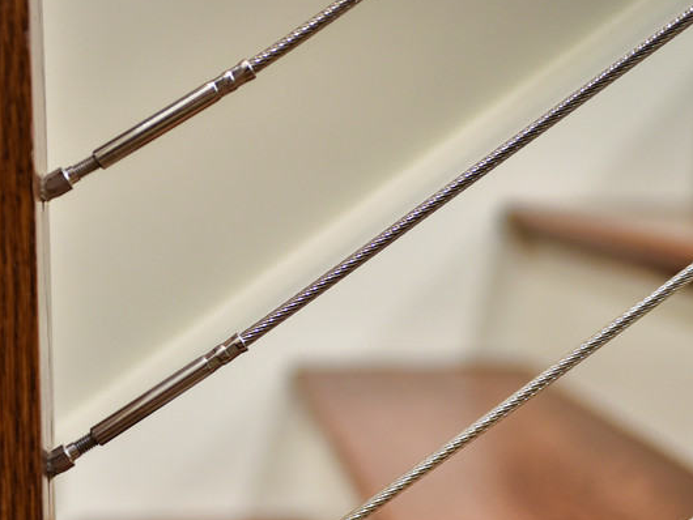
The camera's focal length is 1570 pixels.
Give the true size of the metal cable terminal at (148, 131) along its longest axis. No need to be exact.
~4 inches
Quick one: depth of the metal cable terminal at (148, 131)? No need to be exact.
~26 inches
